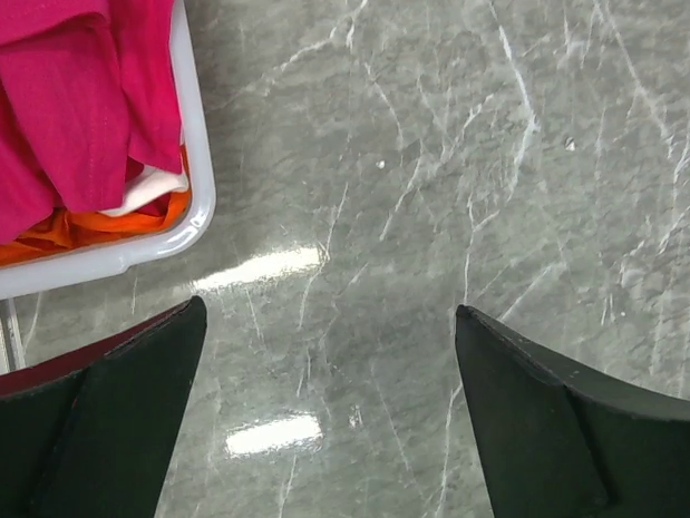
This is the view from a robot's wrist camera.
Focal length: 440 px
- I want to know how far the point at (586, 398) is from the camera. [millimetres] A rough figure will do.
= 73
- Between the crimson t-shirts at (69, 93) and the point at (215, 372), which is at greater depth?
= point at (215, 372)
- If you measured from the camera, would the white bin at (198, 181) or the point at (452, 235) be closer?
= white bin at (198, 181)
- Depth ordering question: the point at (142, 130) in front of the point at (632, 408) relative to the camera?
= no
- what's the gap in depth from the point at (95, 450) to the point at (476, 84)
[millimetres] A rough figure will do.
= 309
